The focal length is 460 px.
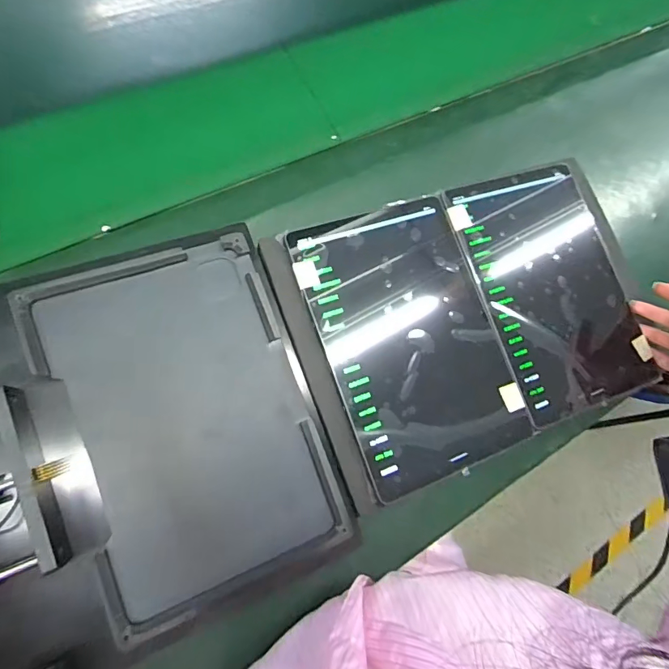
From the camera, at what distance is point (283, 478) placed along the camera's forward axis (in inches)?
15.09

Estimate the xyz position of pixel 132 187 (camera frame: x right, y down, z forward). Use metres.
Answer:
(-0.198, -0.144, 0.448)

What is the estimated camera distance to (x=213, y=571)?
1.176 ft

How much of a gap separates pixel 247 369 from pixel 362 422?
10.9 centimetres

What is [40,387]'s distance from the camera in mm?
351

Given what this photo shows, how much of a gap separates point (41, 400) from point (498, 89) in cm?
57.8

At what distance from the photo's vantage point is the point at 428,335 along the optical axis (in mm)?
425

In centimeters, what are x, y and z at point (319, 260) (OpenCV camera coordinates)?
(-1.4, -6.7, 41.6)

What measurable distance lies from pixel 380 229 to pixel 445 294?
0.289ft

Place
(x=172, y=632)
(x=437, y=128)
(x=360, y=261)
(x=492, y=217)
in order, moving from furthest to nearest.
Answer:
(x=437, y=128) > (x=492, y=217) > (x=360, y=261) > (x=172, y=632)

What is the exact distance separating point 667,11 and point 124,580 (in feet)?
3.19

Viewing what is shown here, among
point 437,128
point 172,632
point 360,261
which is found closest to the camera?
point 172,632

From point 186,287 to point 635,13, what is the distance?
2.492 ft

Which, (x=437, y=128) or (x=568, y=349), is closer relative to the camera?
(x=568, y=349)

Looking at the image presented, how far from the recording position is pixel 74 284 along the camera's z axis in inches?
14.74

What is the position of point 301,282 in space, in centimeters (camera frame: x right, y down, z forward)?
(-2.9, -4.7, 41.0)

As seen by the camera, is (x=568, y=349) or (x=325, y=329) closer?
(x=325, y=329)

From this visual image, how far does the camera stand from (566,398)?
44.8cm

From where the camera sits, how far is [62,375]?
1.169 feet

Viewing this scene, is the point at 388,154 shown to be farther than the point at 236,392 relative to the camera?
Yes

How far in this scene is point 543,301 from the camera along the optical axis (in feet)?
1.54

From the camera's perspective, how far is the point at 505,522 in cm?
125.9

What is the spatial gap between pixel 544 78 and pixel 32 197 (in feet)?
1.88
